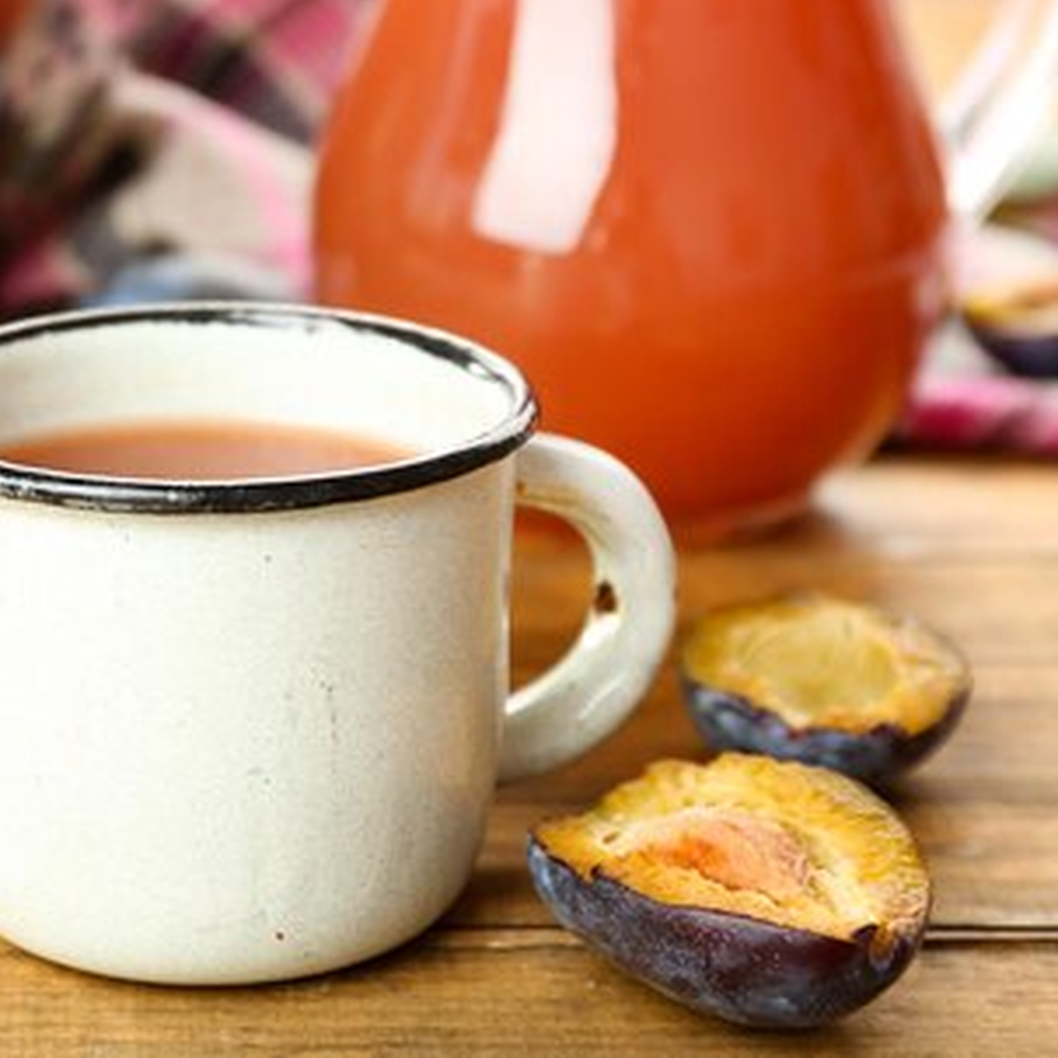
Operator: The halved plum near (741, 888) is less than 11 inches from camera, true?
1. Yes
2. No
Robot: 2
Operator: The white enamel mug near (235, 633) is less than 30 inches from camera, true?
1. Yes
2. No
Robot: 1
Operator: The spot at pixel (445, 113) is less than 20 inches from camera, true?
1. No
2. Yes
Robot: 1
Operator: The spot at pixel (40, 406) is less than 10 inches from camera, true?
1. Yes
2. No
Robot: 2
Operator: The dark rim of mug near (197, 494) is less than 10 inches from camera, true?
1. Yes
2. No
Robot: 2
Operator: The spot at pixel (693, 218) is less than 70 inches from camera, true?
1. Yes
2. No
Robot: 1
